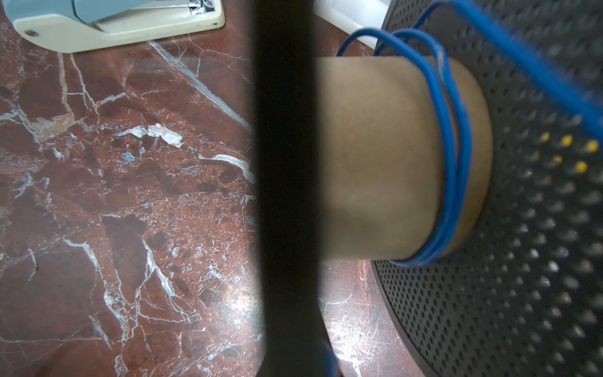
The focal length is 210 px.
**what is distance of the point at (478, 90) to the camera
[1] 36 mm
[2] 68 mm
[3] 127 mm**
[2]

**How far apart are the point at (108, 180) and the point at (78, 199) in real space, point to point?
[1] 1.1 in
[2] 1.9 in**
[1]

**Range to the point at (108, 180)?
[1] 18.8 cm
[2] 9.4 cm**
[1]

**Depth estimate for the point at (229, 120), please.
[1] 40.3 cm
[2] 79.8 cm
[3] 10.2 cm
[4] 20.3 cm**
[4]

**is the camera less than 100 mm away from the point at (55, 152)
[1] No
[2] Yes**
[1]

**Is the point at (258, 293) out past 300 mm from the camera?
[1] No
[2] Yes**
[1]

